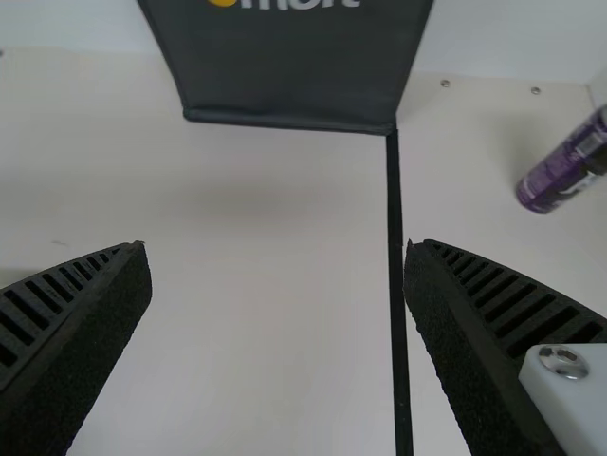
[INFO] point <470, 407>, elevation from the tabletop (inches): 13.7
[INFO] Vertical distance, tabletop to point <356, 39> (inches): 5.9
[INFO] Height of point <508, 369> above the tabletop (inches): 14.1
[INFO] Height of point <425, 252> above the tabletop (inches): 13.0
